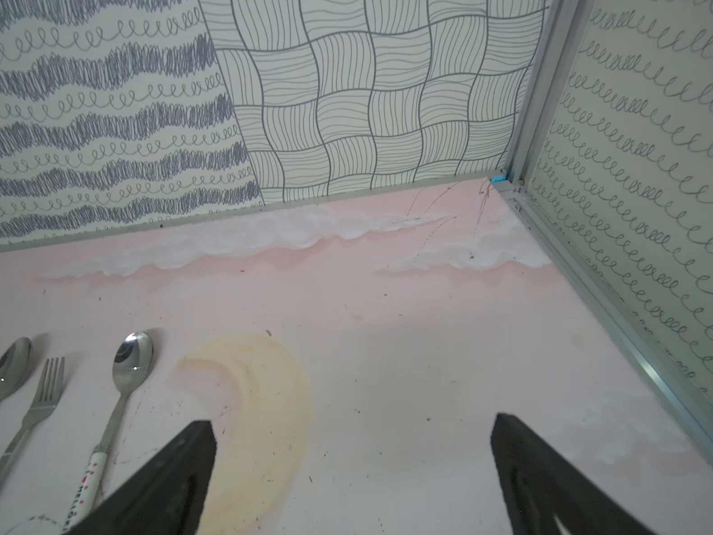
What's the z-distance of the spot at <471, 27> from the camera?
The distance between the lens and the spot at <471, 27> is 35.6 cm.

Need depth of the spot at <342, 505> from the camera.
The z-distance from the camera to the spot at <342, 505> is 21.0 cm.

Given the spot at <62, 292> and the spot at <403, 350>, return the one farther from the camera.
Between the spot at <62, 292> and the spot at <403, 350>, the object deeper in the scene is the spot at <62, 292>.

